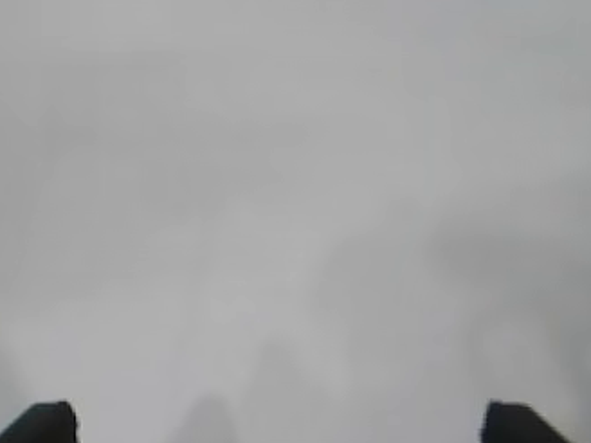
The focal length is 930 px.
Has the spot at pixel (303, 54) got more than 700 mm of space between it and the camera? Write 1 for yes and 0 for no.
0
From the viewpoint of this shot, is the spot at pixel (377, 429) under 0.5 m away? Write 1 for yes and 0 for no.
1
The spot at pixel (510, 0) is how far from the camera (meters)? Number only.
0.330
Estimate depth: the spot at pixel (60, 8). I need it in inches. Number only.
11.1
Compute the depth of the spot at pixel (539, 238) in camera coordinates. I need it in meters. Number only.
0.304
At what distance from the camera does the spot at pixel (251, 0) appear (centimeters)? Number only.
30.1
